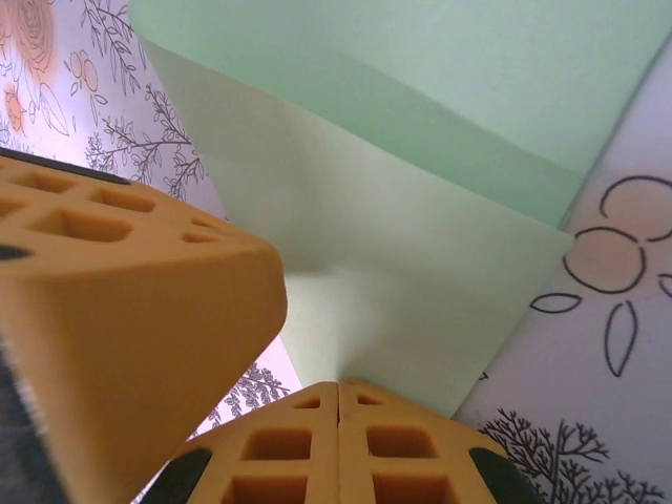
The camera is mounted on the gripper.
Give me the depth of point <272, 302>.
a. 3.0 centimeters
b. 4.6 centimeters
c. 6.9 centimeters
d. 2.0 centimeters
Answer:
c
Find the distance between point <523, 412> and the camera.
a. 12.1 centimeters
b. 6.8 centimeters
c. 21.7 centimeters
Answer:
b
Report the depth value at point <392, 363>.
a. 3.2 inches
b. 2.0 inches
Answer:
a
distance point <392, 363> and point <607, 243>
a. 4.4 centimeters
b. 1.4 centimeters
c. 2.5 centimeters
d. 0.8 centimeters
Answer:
a
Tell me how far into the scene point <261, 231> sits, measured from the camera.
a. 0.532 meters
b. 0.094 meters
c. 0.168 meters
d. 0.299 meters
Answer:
b
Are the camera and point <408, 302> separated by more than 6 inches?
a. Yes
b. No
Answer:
b
